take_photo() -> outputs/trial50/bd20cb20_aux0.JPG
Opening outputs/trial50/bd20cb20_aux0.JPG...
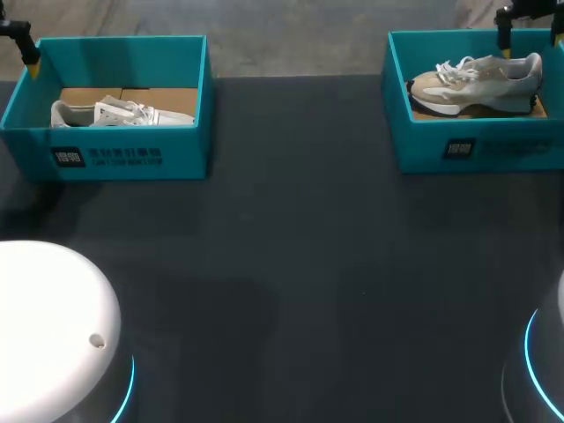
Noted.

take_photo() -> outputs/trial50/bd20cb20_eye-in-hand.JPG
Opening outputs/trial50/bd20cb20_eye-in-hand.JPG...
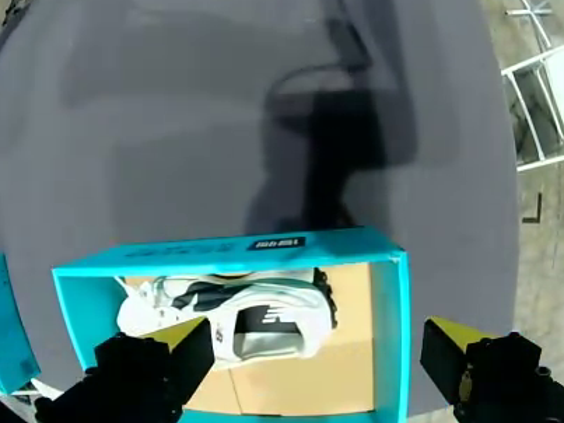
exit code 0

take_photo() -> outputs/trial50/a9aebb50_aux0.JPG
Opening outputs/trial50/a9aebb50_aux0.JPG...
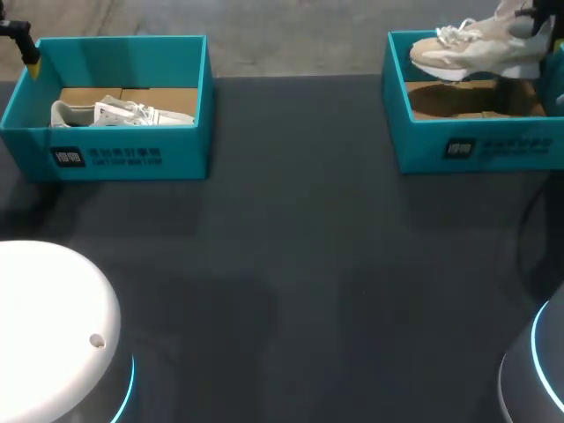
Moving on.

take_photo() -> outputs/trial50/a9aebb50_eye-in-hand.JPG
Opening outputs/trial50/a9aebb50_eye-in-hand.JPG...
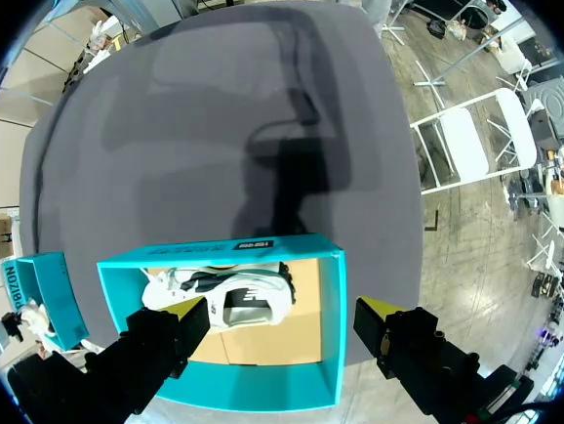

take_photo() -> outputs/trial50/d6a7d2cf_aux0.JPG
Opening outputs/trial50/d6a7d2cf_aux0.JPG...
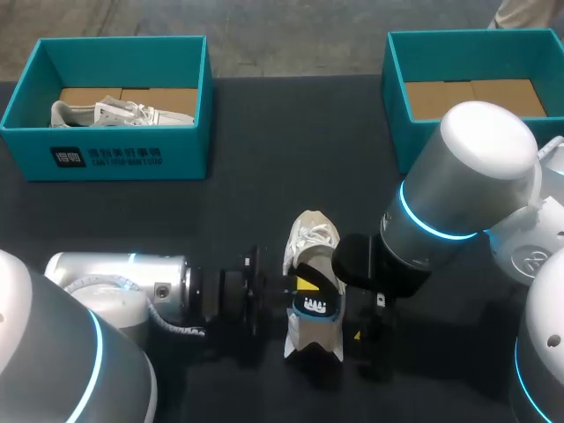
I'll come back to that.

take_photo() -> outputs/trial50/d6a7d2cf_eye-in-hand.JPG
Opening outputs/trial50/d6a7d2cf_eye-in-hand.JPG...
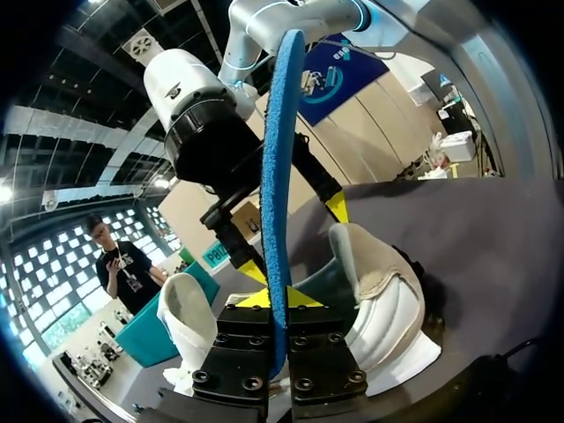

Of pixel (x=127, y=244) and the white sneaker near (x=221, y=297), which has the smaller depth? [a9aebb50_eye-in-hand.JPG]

The white sneaker near (x=221, y=297)

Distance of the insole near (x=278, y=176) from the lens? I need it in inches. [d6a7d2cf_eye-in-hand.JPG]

Around 2.5 inches

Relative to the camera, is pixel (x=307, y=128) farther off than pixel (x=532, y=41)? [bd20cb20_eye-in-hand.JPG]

No

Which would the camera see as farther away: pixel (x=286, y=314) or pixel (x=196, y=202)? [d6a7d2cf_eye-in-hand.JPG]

Pixel (x=196, y=202)

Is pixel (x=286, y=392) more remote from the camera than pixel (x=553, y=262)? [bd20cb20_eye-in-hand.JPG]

No

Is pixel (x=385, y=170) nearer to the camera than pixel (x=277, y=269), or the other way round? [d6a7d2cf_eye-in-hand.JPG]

Pixel (x=277, y=269)

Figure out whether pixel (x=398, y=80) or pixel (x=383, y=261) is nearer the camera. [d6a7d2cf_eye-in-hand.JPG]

Pixel (x=383, y=261)

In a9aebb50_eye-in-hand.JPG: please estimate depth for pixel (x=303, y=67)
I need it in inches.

Around 14.1 inches

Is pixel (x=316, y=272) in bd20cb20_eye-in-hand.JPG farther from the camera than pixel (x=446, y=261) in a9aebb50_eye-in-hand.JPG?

No

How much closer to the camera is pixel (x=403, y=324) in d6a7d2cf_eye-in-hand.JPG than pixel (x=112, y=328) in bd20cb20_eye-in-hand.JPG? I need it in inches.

11.0 inches

